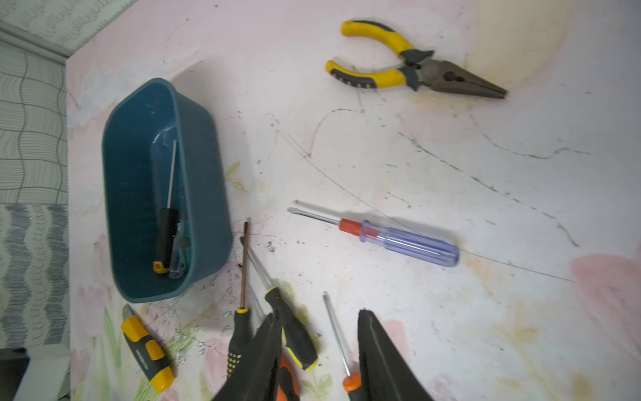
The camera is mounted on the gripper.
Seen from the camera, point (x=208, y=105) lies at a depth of 32.6 cm.
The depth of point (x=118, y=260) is 30.0 cm.
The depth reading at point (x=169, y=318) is 34.5 cm.
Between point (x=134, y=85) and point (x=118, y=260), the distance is 29.6 cm.
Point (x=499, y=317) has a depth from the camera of 18.0 cm.
